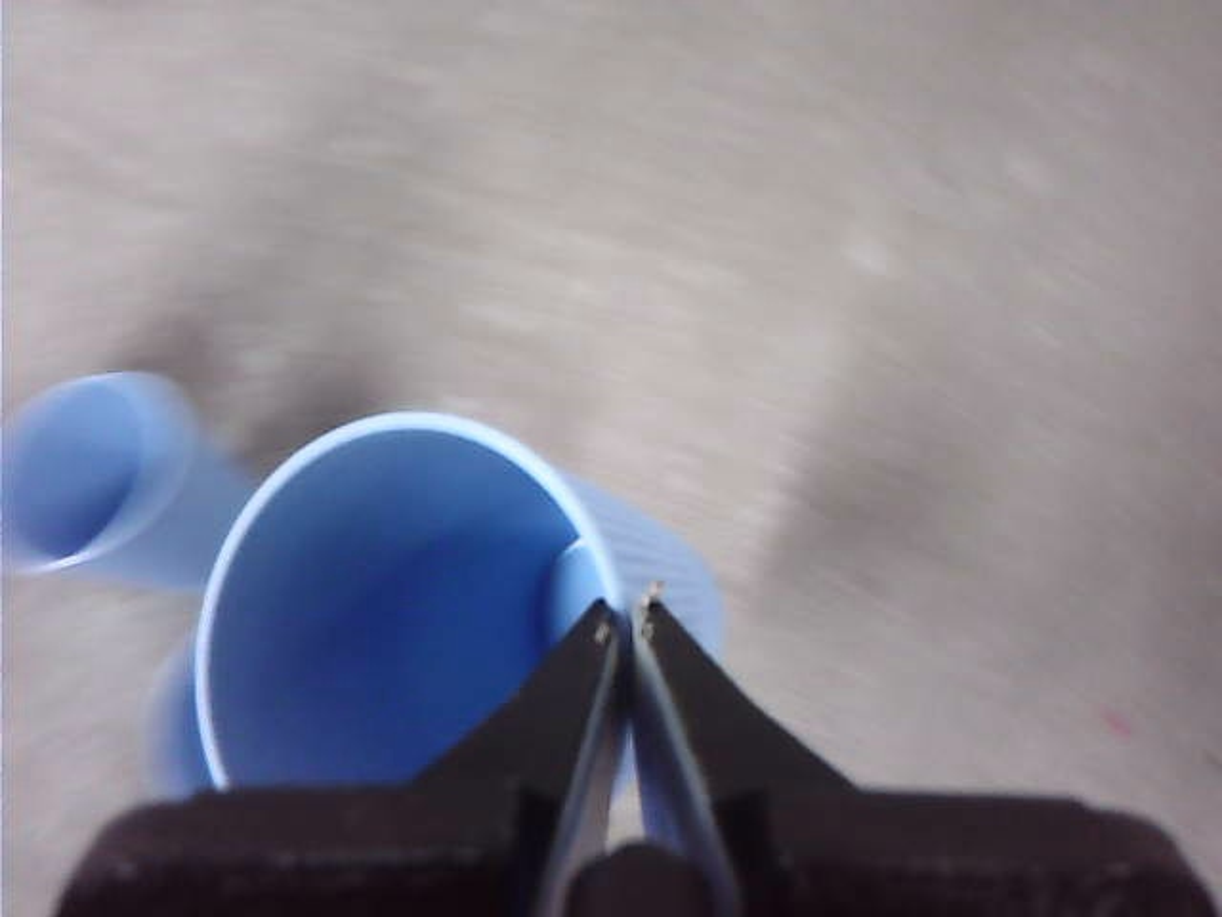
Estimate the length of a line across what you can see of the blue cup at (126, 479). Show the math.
Physical size: about 8.7 cm
Opposite edges: (116, 578), (138, 372)
Size in the image = sqrt((138 - 116)^2 + (578 - 372)^2) = 207 px
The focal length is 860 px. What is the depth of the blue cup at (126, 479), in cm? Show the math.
Depth = focal length * physical size / size in the image = 860 * 8.7 / 207 = 36.1 cm
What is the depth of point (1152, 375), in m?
0.38
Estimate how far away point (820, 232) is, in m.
0.44
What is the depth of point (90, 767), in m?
0.41
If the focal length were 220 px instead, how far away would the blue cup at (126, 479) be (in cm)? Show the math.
Depth = focal length * physical size / size in the image = 220 * 8.7 / 207 = 9.2 cm
